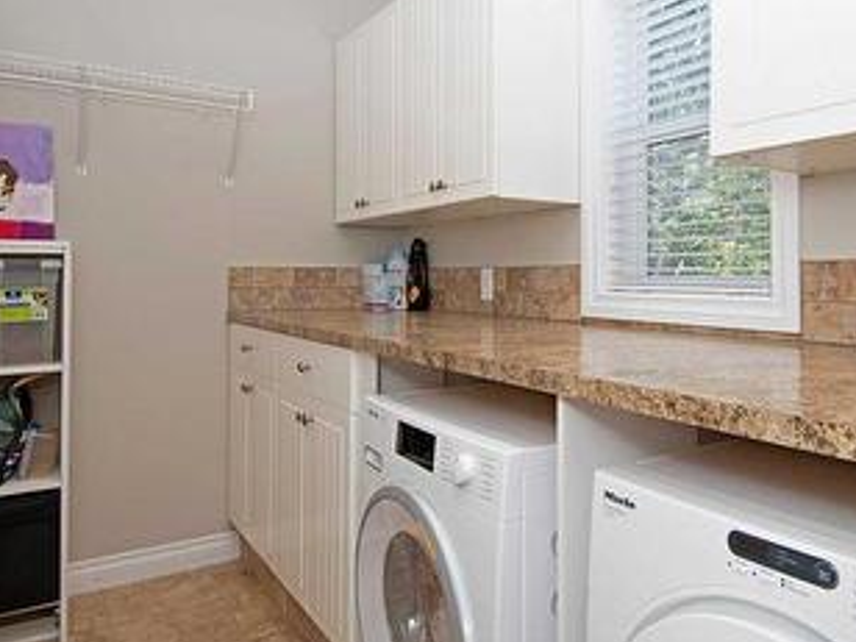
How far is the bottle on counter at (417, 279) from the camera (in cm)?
288.7
